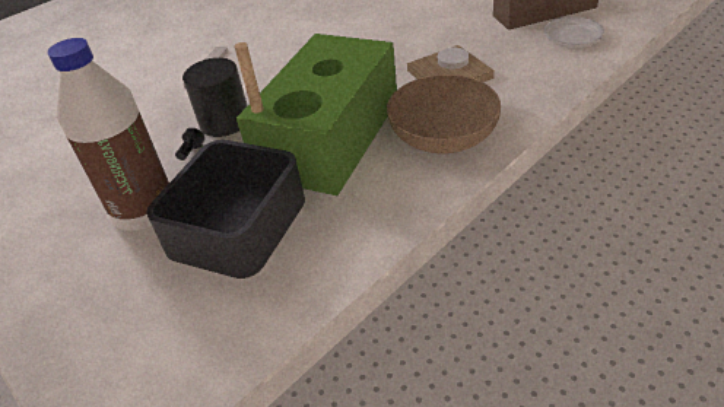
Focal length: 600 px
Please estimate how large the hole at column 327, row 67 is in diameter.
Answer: 3.2 cm.
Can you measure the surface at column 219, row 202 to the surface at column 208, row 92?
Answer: 12.3 cm.
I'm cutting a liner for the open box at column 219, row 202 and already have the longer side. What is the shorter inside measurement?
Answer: 8.7 cm.
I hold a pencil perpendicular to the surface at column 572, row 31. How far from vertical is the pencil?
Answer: 2°.
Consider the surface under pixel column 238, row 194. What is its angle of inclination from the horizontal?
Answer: 0°.
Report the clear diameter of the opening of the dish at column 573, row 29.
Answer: 6.6 cm.
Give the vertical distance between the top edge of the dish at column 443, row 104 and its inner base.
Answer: 2.5 cm.
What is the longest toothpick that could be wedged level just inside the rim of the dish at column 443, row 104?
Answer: 11.0 cm.
